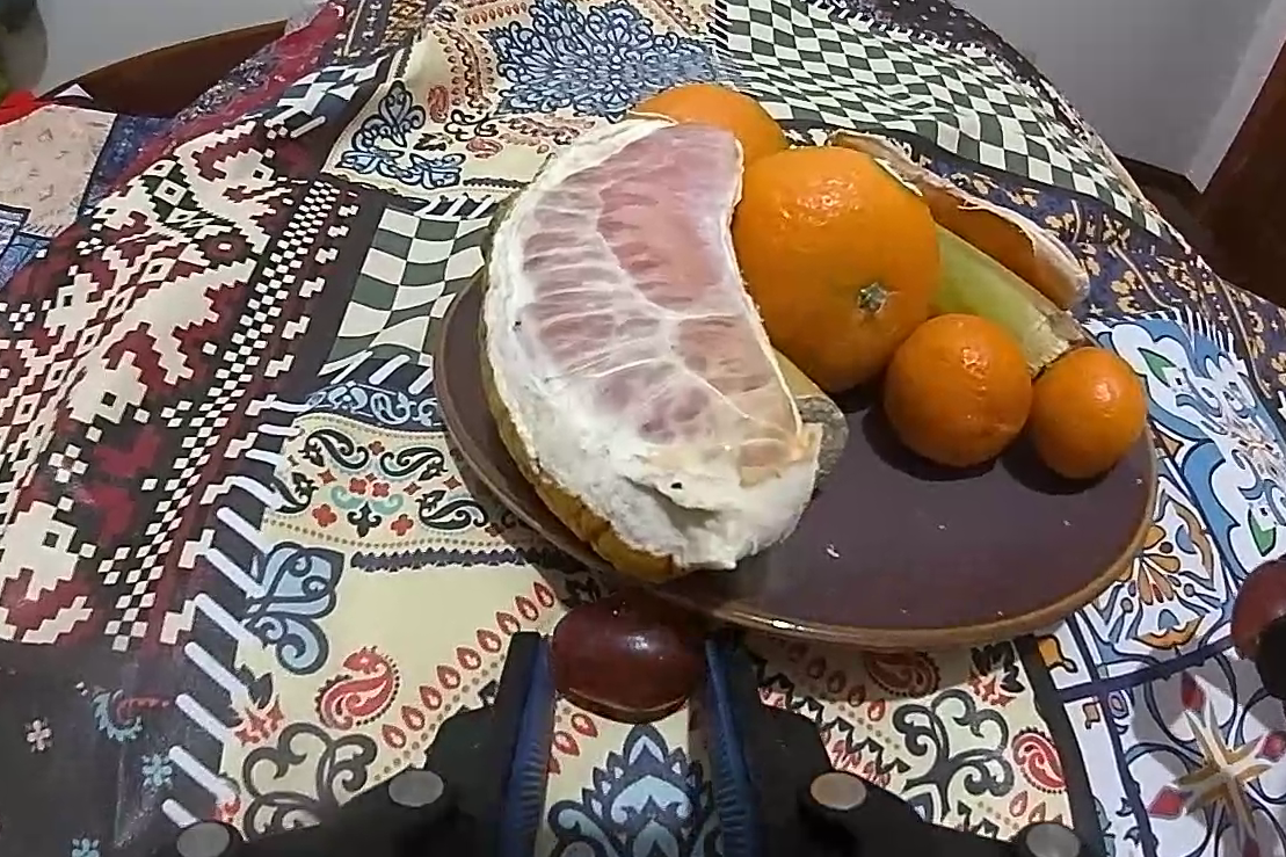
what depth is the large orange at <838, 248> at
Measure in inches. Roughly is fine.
The camera is 6 in from the large orange at <838, 248>.
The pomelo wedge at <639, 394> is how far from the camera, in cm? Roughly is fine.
Maybe 11 cm.
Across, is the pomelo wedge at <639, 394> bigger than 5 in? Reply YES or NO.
NO
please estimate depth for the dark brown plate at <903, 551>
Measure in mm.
Somewhere near 145 mm.
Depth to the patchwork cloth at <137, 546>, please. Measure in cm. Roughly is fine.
Maybe 12 cm.
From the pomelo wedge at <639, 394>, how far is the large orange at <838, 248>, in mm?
They're about 69 mm apart.
